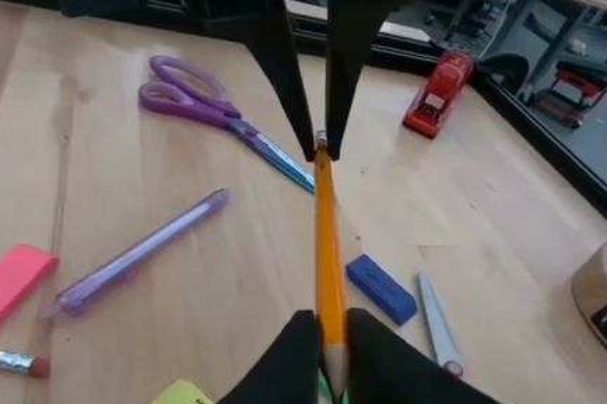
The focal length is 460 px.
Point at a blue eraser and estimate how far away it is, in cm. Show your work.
Location: (369, 277)
Edge pixels: (353, 260), (410, 316)
Size in the image = √((410 − 353)² + (316 − 260)²) = 80 px
Actual size ≈ 4.9 cm
Depth = focal length × actual size / size in the image = 460 × 4.9 / 80 = 28.2 cm
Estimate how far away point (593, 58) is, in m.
3.453
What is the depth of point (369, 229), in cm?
32.7
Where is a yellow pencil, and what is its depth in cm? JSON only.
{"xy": [326, 312], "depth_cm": 10.6}
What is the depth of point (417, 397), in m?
0.064
